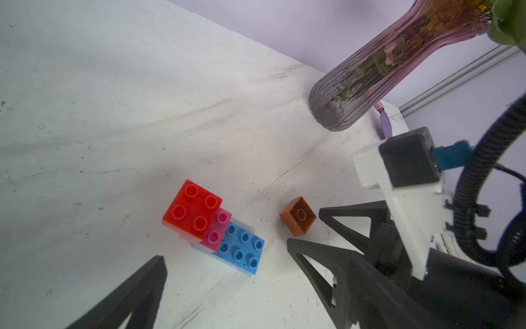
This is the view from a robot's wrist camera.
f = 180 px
depth to the pink brick at x=218, y=231 = 15.4 cm.
the pink brick at x=218, y=231 left-right offset = 3.3 cm to the left.
